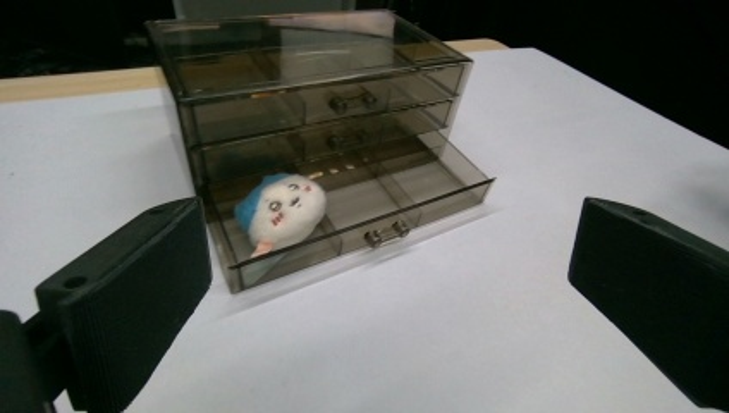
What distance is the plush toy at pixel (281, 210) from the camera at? The camera is 25.0 cm from the plush toy at pixel (281, 210).
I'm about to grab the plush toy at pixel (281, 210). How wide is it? I'd put it at 6.1 cm.
